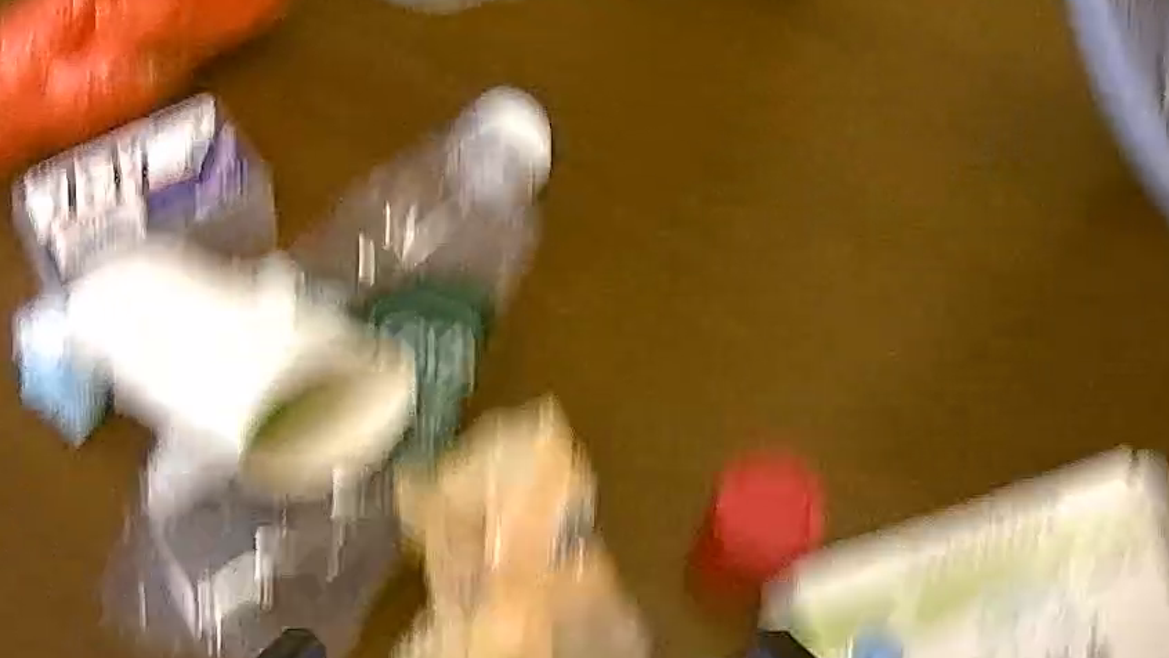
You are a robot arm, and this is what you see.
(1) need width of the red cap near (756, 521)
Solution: 0.030 meters
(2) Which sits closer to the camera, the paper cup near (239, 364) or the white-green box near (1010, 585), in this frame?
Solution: The paper cup
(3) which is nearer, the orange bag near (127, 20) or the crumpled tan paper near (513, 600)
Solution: The crumpled tan paper
